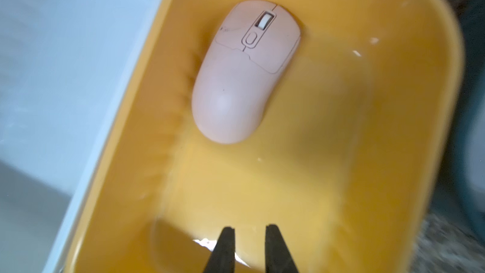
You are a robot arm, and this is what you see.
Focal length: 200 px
What's the camera depth reading for the yellow box? Report lengths in cm. Return JSON.
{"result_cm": 16.5}
will need to grip the pink mouse, how wide is it
Report lengths in cm. Return JSON.
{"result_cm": 5.3}
Find the distance between the pink mouse and the camera. Report lengths in cm. Return JSON.
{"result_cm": 14.3}
